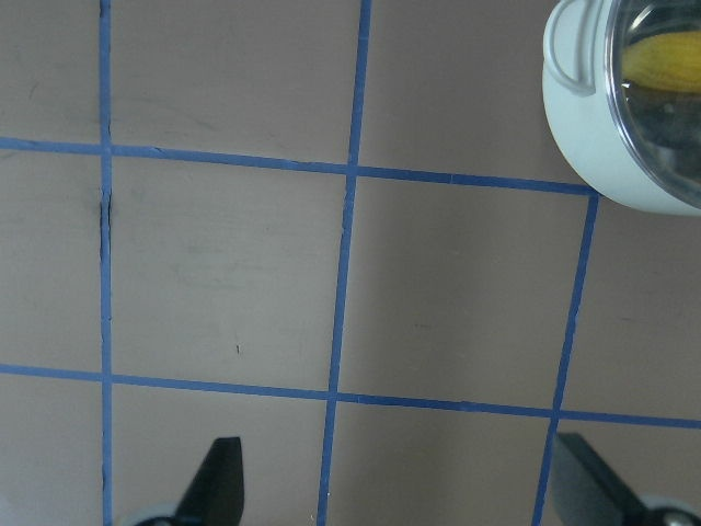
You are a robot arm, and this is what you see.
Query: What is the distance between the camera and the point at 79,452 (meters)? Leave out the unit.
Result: 0.553
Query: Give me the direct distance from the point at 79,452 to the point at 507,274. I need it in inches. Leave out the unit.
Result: 19.6
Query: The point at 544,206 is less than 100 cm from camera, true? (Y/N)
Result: Y
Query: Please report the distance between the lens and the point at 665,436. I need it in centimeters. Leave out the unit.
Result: 54.6
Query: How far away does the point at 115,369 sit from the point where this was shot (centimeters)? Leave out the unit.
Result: 53.4
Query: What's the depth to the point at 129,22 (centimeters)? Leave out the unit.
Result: 46.8
